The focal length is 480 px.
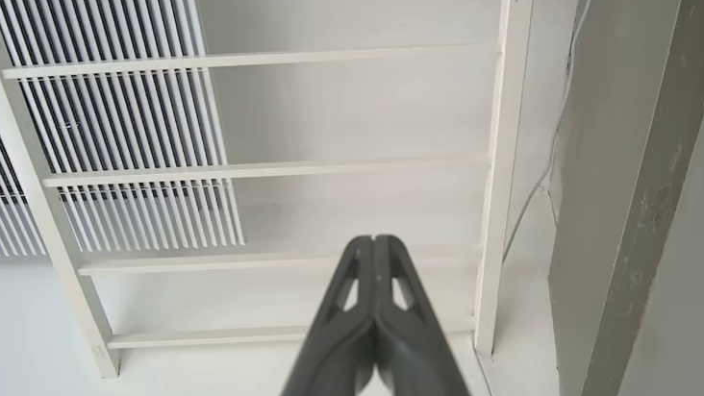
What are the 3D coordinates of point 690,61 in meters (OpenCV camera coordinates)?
(0.454, -0.184, 0.618)

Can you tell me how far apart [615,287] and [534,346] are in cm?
31.4

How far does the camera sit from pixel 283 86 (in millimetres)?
1010

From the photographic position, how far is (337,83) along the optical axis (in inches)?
39.69

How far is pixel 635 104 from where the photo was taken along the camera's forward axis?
702mm

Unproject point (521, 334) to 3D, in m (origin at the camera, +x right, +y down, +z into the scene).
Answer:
(0.387, 0.311, 1.052)

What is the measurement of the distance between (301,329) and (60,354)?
556 millimetres

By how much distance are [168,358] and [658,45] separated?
108.7 cm

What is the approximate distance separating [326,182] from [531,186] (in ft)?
1.534

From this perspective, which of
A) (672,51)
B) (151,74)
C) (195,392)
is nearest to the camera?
(672,51)

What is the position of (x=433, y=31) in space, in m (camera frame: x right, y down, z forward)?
(0.166, -0.337, 0.956)

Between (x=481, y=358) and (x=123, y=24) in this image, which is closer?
(x=123, y=24)

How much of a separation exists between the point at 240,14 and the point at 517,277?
83.0cm

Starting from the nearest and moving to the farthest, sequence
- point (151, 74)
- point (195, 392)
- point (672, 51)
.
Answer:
1. point (672, 51)
2. point (151, 74)
3. point (195, 392)

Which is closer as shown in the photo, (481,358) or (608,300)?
(608,300)

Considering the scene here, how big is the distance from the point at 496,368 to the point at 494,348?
1.71 inches

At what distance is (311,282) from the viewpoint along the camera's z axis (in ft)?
3.580

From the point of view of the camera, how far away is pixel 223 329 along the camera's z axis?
3.478 ft

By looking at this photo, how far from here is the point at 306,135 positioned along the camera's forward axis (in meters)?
1.059

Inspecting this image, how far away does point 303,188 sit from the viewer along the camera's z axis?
1118 mm

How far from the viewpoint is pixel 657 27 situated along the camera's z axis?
25.18 inches

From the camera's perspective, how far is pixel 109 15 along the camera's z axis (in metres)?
0.763
